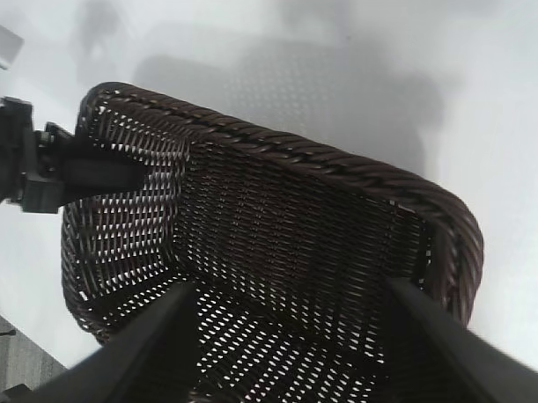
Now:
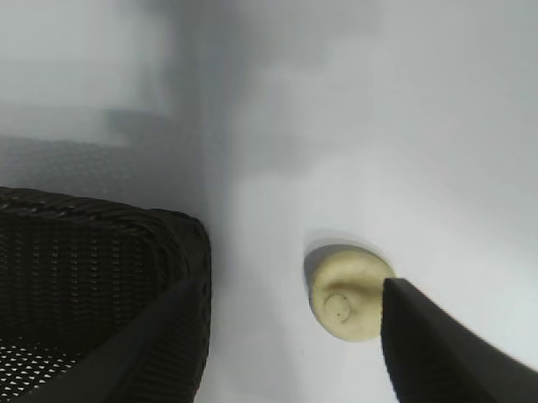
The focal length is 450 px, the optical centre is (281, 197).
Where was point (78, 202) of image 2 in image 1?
[385, 173]
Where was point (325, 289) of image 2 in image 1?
out of view
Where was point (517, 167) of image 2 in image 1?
out of view
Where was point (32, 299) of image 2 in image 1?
[239, 252]
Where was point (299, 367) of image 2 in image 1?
out of view
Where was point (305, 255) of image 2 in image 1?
out of view
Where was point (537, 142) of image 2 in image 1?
out of view
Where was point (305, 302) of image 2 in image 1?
out of view
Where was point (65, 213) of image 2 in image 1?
[366, 181]
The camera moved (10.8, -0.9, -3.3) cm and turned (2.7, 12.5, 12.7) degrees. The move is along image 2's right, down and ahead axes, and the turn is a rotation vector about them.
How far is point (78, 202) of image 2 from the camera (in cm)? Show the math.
Same point in image 1: (385, 173)
Lens distortion: small
Without the rotation = (385, 173) rotated by (-2.7, -12.5, -12.7) degrees = (280, 183)
Disparity in x = 280 - 78 = 202 px
Pixels from centre = 280 - 281 = -1 px
Depth = (focal length * move right - pixels from centre * move ahead) / disparity = (450 * 10.8 - (-1) * (-3.3)) / 202 = (4860 - 3.3) / 202 = 4856.7 / 202 = 24.0 cm
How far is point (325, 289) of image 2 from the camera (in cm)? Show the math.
Same point in image 1: out of view, so can't triangulate
Depth: about 28.2 cm
